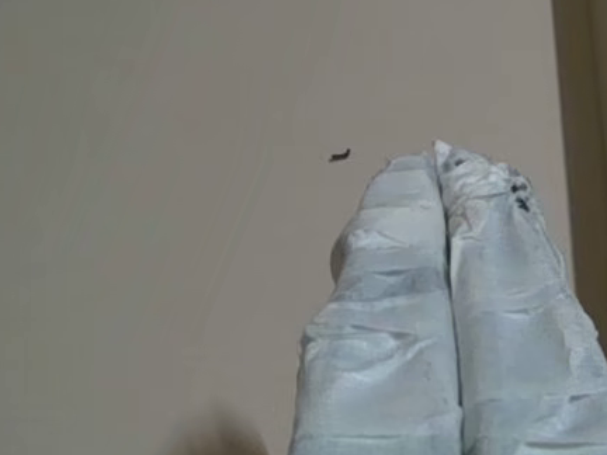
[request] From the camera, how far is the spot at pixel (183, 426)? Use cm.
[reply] 20.1 cm
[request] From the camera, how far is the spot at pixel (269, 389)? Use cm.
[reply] 20.6 cm
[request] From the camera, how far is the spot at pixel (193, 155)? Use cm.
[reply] 24.5 cm
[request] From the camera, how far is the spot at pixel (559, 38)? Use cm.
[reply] 25.3 cm
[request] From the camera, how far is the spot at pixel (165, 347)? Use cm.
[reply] 21.5 cm
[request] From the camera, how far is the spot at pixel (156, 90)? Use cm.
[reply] 25.9 cm
